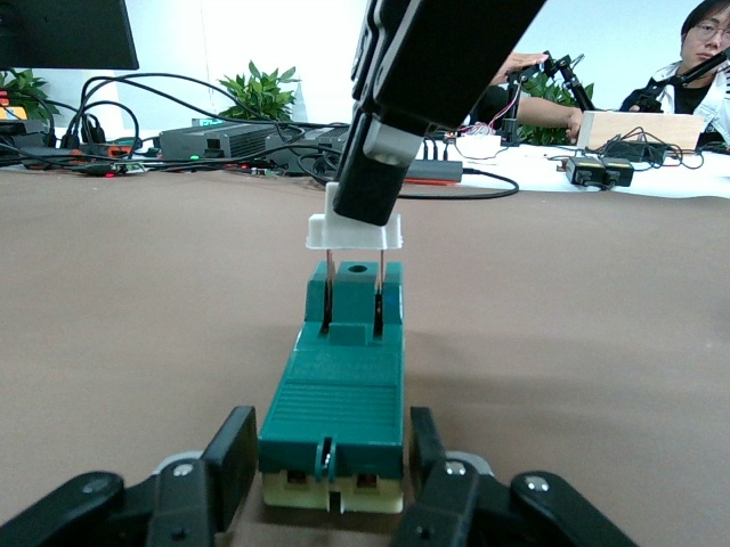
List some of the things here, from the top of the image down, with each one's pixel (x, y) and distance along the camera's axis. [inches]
black monitor: [74, 34]; 28.7 in
black power adapter: [653, 153]; 37.6 in

